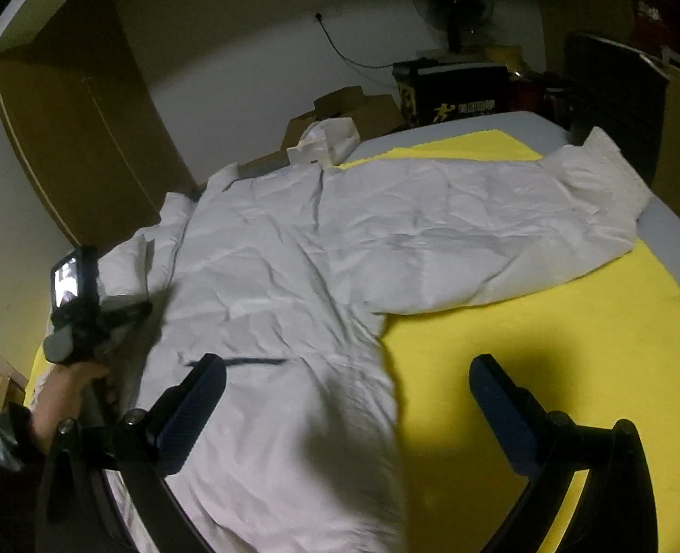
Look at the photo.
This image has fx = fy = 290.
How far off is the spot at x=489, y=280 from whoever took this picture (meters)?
0.191 m
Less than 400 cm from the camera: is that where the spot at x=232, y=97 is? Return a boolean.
true
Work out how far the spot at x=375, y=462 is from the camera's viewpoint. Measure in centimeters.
13.9 cm
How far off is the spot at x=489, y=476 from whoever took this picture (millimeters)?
127 mm
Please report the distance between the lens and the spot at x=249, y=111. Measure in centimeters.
164.3 cm
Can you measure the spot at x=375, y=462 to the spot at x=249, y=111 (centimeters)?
202.6 cm
